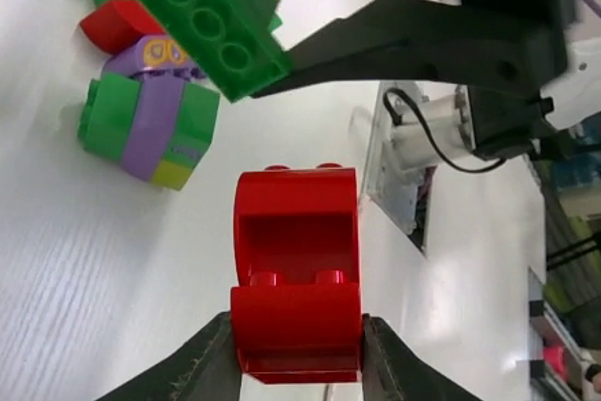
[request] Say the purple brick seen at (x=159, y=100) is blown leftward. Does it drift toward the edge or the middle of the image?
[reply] the edge
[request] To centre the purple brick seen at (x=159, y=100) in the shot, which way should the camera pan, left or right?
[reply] left
